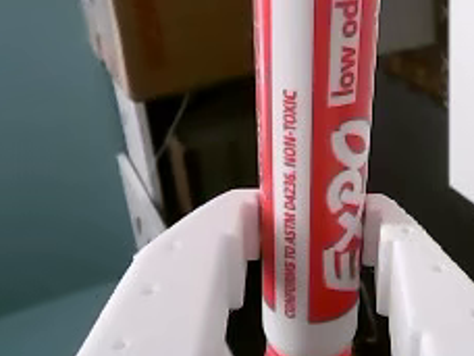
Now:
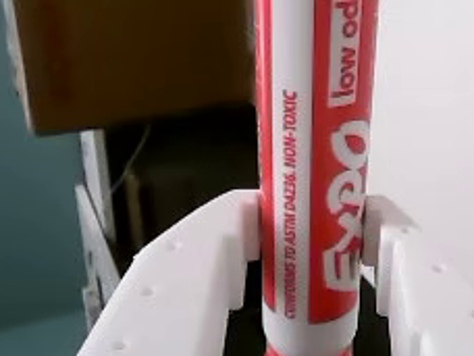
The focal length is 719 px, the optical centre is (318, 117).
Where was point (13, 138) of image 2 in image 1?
[54, 112]
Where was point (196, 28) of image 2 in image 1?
out of view
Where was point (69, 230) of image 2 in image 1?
[116, 198]
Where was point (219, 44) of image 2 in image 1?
out of view
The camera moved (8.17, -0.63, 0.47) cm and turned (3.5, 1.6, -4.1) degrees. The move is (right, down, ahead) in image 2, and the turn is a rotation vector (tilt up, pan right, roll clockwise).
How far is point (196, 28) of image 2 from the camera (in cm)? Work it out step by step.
Same point in image 1: out of view, so can't triangulate
Depth ≈ 82.4 cm
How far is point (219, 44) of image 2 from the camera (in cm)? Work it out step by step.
Same point in image 1: out of view, so can't triangulate
Depth ≈ 84.1 cm
